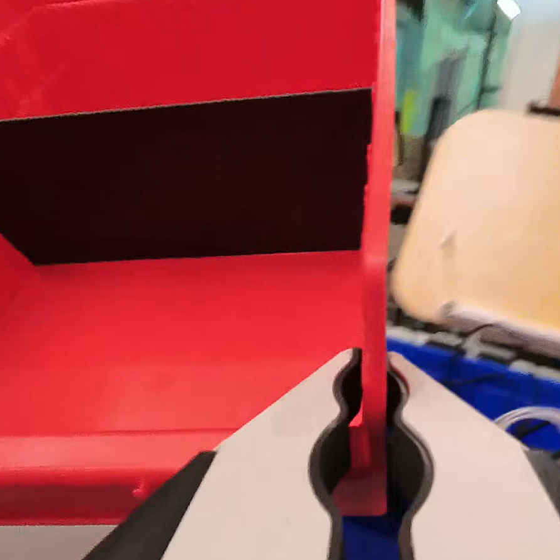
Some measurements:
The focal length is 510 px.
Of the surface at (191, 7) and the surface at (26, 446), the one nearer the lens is the surface at (26, 446).
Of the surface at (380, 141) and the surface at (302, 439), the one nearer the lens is the surface at (302, 439).
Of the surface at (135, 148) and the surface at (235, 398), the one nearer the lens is the surface at (235, 398).
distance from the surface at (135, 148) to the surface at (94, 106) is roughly 15cm
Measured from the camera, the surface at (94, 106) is 38cm away.
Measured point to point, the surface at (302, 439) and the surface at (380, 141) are 9cm apart.
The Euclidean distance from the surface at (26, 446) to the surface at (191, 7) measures 27cm.
